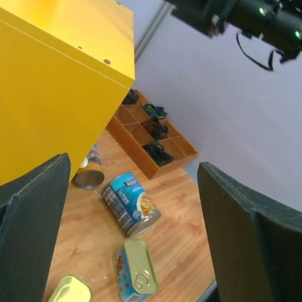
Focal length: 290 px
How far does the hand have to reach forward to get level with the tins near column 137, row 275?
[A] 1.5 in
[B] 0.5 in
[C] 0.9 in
A
